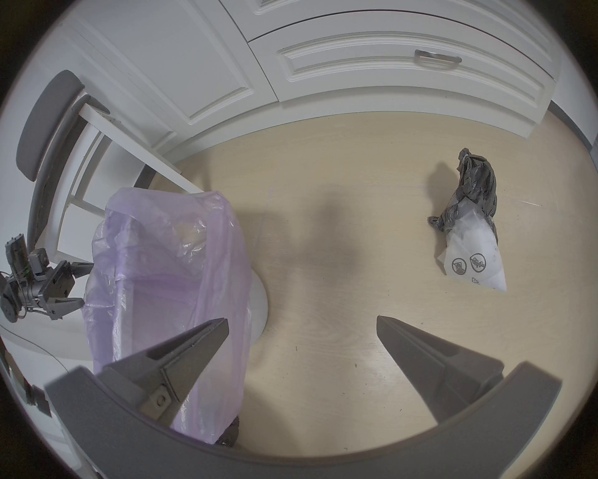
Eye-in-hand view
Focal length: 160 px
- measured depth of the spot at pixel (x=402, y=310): 8.2 in.
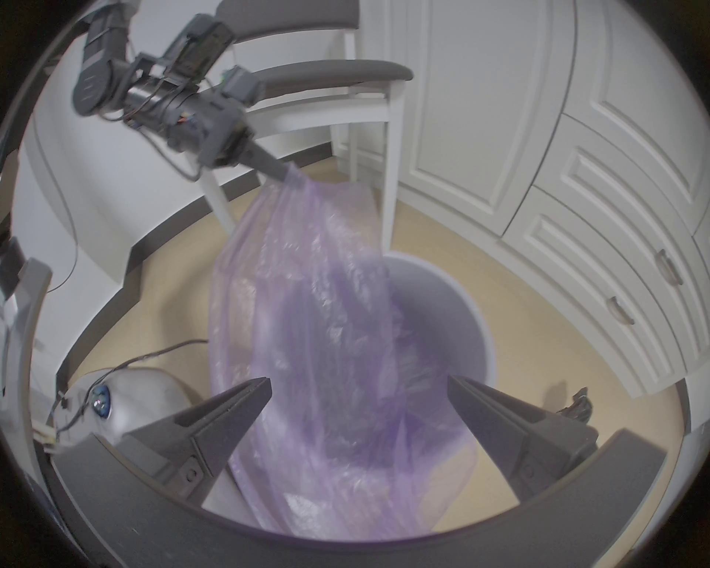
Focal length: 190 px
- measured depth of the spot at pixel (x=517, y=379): 12.8 in.
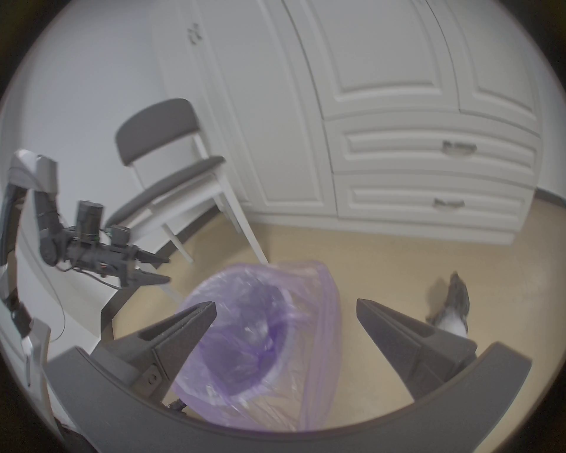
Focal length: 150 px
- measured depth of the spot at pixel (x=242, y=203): 33.8 in.
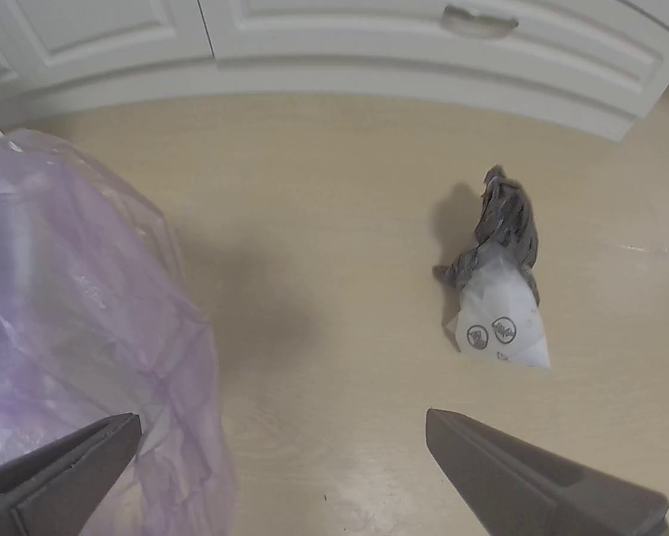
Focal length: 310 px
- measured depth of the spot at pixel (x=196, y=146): 17.2 in.
